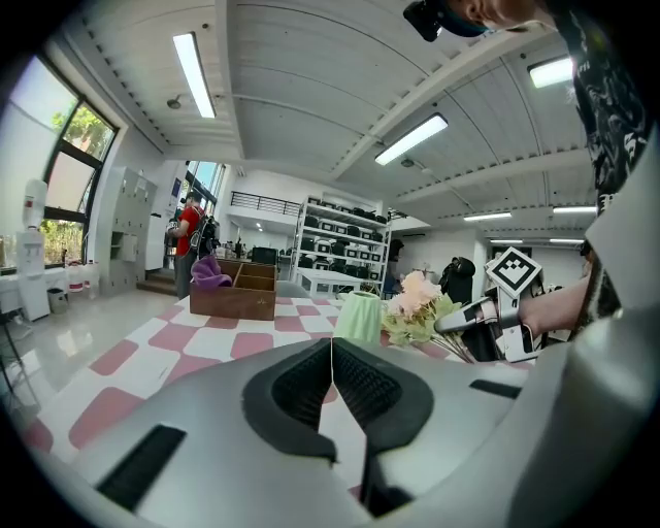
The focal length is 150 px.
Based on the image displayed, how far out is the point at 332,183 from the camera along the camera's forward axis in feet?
10.792

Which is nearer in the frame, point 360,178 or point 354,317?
point 354,317

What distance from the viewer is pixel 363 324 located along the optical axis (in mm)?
157

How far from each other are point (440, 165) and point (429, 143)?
0.620m

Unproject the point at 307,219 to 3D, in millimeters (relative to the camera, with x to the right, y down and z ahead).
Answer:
(-393, -791, 2700)

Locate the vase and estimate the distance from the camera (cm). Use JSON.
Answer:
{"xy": [359, 316], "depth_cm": 16.1}

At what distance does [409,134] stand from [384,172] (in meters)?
1.549

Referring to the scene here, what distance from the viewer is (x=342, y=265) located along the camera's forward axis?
10.251 feet

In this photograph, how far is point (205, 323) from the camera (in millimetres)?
251

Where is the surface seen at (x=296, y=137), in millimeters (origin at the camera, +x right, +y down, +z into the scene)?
(-565, -2133, 2186)

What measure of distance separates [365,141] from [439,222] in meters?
3.939

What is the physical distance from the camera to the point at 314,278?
1513mm

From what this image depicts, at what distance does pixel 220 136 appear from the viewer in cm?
204.3

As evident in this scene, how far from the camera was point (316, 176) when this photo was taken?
3123mm

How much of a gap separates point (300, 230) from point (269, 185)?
3.311m

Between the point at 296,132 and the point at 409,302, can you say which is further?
the point at 296,132

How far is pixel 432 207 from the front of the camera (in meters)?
3.873

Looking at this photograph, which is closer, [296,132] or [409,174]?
[296,132]
